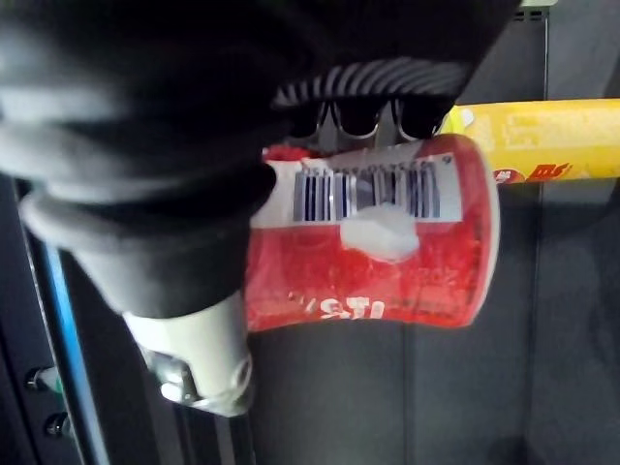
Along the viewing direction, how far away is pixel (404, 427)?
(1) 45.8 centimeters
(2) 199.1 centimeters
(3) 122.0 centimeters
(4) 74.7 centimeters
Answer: (1)
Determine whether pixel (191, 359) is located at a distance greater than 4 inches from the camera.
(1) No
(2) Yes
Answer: (1)
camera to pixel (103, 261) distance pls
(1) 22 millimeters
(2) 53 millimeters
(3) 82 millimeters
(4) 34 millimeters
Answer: (2)
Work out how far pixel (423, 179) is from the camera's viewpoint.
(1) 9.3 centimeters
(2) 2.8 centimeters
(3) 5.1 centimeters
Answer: (1)
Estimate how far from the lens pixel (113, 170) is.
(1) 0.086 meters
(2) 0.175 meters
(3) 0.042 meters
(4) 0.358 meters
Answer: (3)
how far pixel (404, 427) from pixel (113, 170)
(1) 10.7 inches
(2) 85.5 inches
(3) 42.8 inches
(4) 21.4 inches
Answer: (4)
